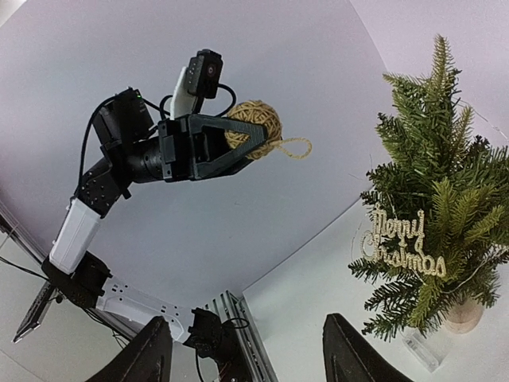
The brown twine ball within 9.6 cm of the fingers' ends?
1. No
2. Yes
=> 1.
